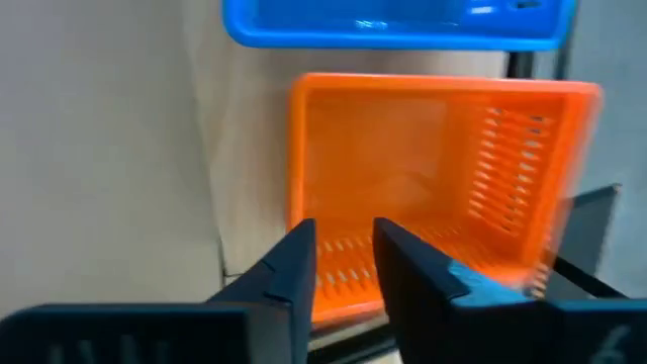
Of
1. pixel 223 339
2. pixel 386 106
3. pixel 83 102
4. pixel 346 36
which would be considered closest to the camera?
pixel 223 339

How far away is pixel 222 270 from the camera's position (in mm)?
226

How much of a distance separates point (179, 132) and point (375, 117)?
128mm

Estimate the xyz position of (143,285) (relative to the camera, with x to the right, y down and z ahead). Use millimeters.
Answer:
(-115, 65, 208)

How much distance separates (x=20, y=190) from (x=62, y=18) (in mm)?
91

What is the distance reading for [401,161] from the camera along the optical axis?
249 mm

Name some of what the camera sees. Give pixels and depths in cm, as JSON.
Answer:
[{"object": "orange basket", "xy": [435, 182], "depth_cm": 26.3}]

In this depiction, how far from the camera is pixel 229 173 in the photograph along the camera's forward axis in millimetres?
209

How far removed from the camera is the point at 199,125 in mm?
195

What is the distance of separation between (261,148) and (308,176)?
39 millimetres

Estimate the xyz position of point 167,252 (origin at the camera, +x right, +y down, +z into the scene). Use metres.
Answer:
(-0.099, 0.043, 0.208)

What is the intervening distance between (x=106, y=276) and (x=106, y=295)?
13 mm

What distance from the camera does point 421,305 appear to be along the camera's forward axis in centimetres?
7.2

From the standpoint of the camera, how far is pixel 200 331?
3.5 centimetres

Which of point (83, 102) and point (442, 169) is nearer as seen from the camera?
point (83, 102)

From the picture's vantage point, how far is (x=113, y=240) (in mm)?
195

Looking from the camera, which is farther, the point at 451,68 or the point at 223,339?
the point at 451,68

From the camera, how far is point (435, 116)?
245 millimetres
